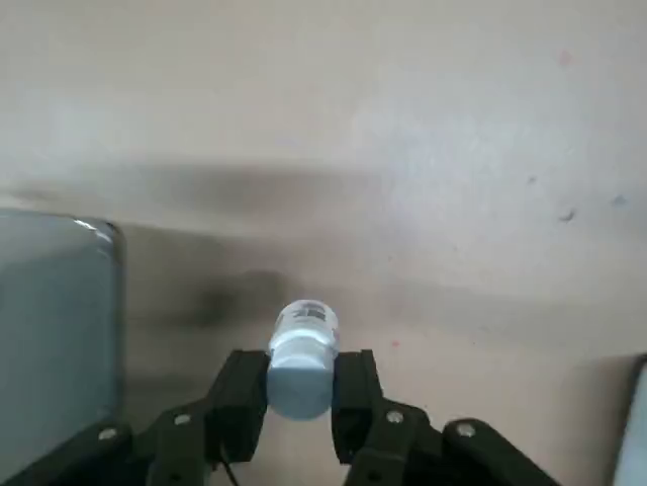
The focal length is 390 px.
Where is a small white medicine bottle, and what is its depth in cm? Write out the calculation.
Location: (300, 348)
Edge pixels: (270, 357), (332, 361)
Size in the image = √((332 - 270)² + (361 - 357)²) = 62 px
True size ≈ 2.1 cm
Depth = focal length · true size / size in the image = 390 · 2.1 / 62 = 13.2 cm
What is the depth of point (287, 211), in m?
0.257
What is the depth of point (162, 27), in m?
0.237
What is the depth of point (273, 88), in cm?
24.2
